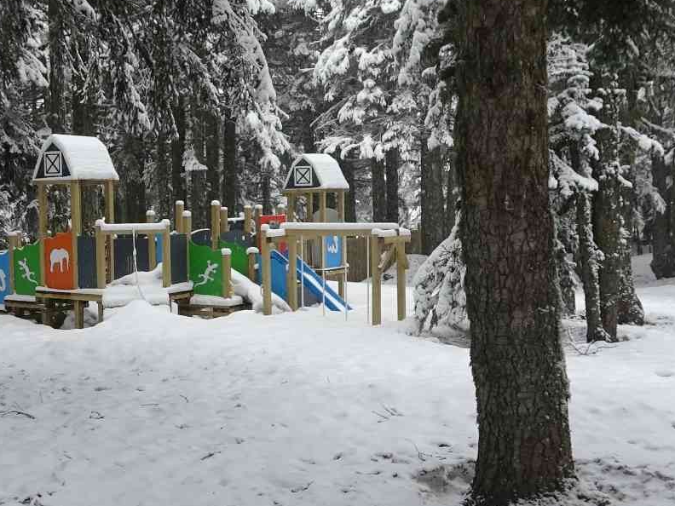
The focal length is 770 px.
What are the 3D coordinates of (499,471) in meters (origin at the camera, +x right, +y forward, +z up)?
(0.89, 4.38, -1.21)

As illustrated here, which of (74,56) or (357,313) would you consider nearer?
(74,56)

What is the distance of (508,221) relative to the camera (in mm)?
4165

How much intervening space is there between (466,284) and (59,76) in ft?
38.6

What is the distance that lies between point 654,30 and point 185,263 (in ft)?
27.1

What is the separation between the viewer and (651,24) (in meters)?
6.43

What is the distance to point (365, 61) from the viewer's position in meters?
21.0

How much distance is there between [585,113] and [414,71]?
3.42 metres

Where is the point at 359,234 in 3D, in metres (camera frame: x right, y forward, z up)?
(0.31, 11.68, 0.27)

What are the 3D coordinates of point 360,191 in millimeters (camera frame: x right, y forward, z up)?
(1075, 37798, 2990)

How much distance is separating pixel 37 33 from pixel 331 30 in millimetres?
11118

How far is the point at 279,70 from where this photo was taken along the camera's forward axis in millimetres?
25722

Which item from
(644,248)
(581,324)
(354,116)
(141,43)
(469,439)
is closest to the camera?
(469,439)

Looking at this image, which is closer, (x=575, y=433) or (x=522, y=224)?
(x=522, y=224)

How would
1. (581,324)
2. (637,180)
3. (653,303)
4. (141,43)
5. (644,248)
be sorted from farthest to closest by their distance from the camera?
(644,248) > (637,180) > (653,303) > (581,324) > (141,43)

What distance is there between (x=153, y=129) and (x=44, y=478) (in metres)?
5.98

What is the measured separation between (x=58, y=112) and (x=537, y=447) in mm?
12688

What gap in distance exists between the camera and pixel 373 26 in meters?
21.8

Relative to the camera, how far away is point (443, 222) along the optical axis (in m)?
21.3

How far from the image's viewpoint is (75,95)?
15.1 m

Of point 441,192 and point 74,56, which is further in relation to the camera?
point 441,192

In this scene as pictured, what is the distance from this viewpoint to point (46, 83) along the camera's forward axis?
49.8 ft

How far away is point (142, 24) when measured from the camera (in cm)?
861
